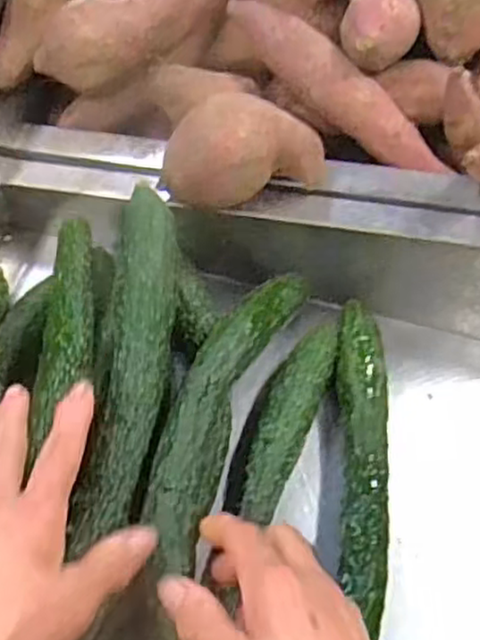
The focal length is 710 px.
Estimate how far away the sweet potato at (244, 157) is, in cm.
46.8
